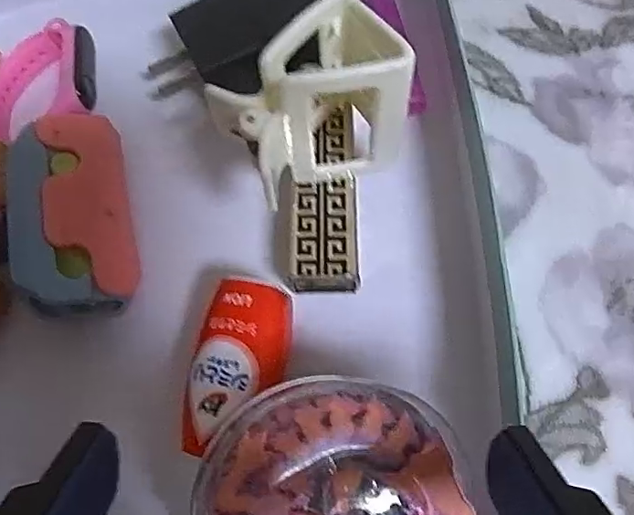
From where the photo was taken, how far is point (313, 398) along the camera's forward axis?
13.0cm

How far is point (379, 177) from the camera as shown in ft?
0.62

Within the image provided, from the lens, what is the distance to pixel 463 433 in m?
0.16

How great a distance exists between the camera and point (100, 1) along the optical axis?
0.23m

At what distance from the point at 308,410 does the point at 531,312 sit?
8.6 centimetres

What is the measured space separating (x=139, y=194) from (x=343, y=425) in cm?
11.5

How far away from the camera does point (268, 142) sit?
13.8 centimetres

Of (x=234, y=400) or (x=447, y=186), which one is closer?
(x=234, y=400)

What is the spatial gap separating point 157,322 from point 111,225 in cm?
3.5

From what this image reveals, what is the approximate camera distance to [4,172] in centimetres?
17.5

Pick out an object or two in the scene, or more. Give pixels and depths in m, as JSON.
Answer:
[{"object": "orange tube", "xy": [237, 364], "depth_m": 0.149}]

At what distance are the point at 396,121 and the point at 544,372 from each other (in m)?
0.09

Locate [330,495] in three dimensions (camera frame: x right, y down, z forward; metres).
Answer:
(0.003, 0.054, 0.120)

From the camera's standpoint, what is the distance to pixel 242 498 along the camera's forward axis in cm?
11.9

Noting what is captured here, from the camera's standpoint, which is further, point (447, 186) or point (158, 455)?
point (447, 186)

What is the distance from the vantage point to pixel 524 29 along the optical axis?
215 millimetres

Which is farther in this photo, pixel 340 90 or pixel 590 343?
pixel 590 343

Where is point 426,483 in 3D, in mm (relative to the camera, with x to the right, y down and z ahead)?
(25, 52, 121)
